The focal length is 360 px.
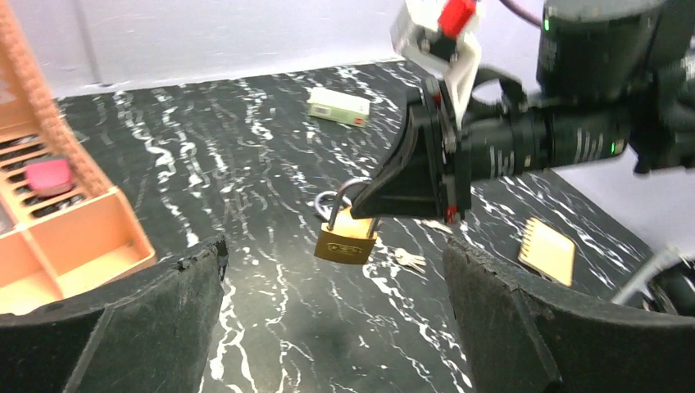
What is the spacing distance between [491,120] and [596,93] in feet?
0.205

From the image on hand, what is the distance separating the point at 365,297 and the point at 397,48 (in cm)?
31.8

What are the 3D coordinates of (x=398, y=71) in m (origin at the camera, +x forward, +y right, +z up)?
(0.922, 0.150, 0.335)

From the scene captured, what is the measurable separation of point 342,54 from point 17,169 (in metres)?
0.673

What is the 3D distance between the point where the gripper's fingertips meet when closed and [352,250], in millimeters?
216

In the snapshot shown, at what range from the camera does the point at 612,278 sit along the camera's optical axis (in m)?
0.577

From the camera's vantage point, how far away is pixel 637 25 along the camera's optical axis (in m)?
0.185

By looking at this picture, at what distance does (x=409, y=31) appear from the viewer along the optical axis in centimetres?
20.7

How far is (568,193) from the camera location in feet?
2.351

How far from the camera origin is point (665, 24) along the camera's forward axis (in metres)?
0.192

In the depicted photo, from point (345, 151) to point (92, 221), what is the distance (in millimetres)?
401

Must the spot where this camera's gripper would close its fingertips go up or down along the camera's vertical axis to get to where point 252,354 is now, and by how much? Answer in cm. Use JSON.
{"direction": "down", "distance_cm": 14.7}

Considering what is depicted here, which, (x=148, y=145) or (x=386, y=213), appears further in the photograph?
(x=148, y=145)

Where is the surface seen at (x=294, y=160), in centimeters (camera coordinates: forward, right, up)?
(59.5, -7.8, 6.6)

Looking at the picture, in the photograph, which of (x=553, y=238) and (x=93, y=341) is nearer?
(x=93, y=341)

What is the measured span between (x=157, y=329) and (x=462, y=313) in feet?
0.317

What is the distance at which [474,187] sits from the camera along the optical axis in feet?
2.161

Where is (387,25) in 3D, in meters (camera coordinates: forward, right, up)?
(0.889, 0.117, 0.440)

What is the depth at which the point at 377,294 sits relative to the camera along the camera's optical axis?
18.06 inches

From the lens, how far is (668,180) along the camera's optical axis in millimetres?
633

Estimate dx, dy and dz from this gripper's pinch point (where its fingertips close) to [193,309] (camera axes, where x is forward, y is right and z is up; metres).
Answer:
(-0.038, -0.044, -0.017)

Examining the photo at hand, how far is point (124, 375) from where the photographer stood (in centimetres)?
7.6

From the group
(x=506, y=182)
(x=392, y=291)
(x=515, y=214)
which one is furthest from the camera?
(x=506, y=182)

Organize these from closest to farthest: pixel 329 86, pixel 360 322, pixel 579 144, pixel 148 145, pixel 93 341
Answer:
pixel 93 341
pixel 579 144
pixel 360 322
pixel 148 145
pixel 329 86

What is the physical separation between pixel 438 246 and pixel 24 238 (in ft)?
1.605

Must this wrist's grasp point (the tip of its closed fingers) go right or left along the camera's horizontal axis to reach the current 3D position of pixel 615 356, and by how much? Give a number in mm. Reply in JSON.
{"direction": "right", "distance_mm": 47}

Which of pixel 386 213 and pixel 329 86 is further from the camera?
pixel 329 86
